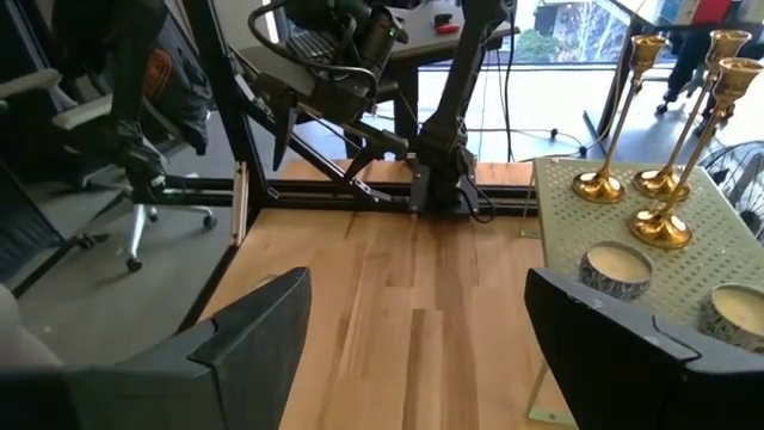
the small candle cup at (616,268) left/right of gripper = right
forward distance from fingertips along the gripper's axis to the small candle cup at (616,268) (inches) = 9.4
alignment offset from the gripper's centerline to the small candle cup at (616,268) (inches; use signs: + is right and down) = (8.3, 4.9)
